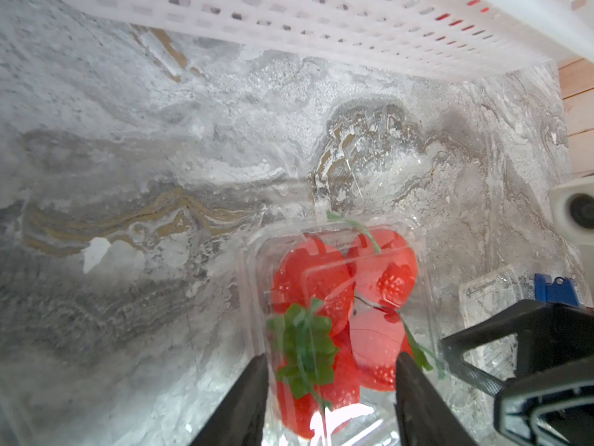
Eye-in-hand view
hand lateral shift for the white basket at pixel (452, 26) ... 5.6 centimetres to the right.
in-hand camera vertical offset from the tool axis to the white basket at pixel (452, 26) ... 10.6 centimetres up.
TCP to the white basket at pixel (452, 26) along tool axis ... 8.4 centimetres.
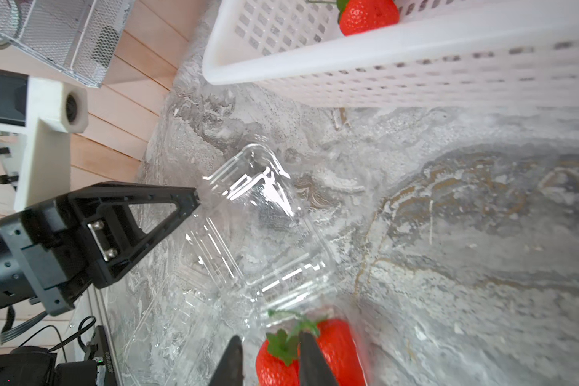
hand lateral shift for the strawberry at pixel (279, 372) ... 0.3 centimetres to the right.
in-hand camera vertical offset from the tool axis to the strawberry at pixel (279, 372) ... 7.2 centimetres down.
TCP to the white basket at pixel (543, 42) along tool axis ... 3.4 centimetres.
